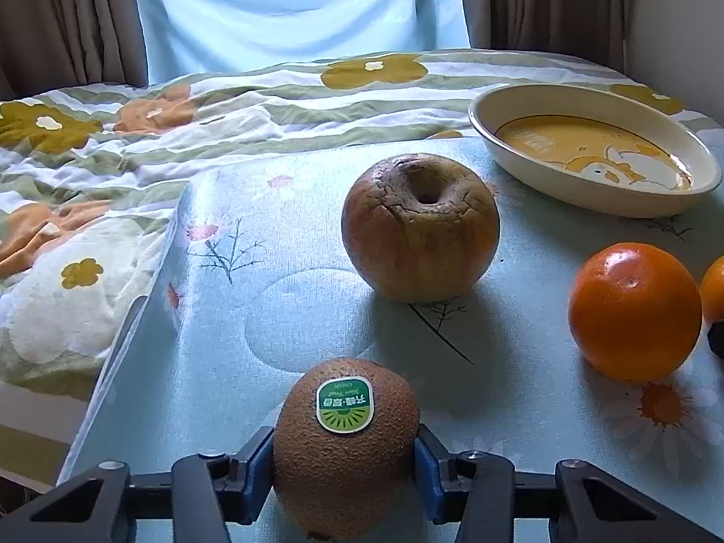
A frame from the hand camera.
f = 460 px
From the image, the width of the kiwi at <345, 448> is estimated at 4.1 centimeters.
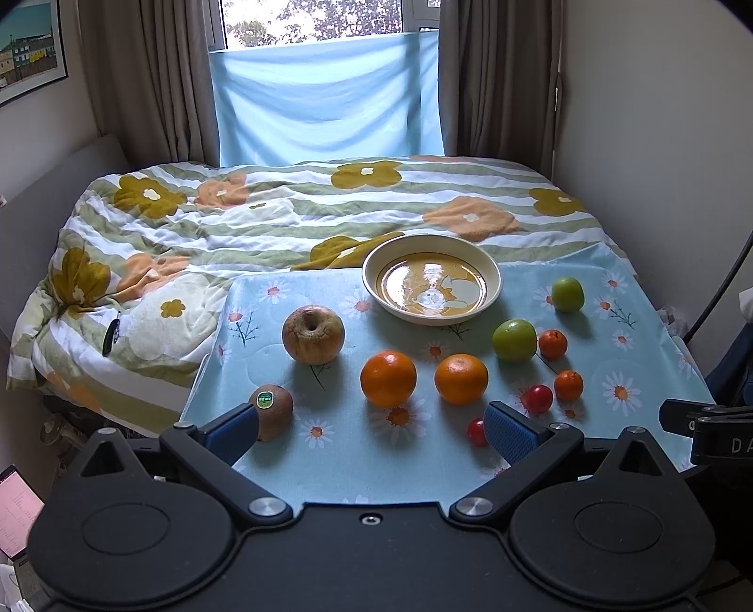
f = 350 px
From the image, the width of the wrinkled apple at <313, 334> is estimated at 7.2 centimeters.
